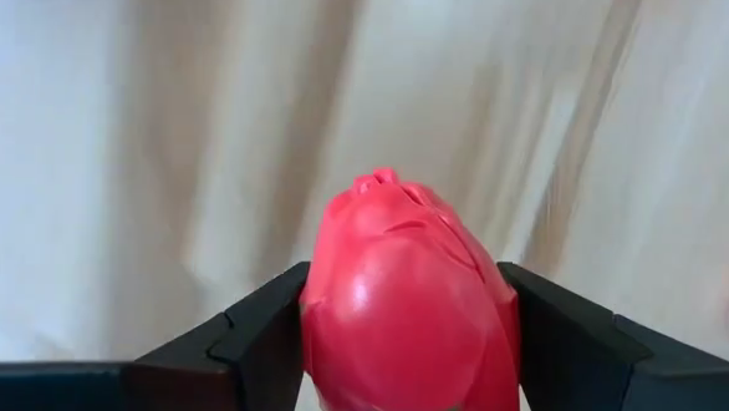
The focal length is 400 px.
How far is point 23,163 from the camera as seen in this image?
177mm

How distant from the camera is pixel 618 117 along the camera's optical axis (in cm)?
15.3

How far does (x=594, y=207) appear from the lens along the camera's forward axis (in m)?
0.16

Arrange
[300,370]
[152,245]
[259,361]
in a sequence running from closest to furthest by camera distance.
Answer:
[259,361] < [300,370] < [152,245]

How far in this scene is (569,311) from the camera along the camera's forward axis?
0.07 meters

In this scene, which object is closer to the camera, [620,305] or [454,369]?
[454,369]

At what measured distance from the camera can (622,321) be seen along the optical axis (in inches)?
2.78

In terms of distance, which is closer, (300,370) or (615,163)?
(300,370)

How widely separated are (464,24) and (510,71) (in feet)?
0.08

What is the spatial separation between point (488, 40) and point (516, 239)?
81 mm

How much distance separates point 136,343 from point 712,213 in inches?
10.34

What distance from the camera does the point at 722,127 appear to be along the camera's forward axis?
0.497ft

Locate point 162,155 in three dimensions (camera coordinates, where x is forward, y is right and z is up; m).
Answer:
(0.171, -0.084, 0.021)

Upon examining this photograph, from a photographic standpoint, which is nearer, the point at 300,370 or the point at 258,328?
the point at 258,328

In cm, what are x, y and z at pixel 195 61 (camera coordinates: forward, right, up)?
(15.9, -6.6, 5.6)

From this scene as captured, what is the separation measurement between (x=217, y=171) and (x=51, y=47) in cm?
7.9

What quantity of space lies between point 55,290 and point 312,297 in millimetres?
175

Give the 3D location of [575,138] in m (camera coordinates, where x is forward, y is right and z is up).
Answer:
(0.156, 0.083, 0.026)

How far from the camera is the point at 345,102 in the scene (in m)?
0.16

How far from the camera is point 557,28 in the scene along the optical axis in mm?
147

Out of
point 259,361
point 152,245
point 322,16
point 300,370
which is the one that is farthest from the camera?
point 152,245

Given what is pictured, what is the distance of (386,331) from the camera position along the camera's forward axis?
7.3 cm

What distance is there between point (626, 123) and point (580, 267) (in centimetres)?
6.1
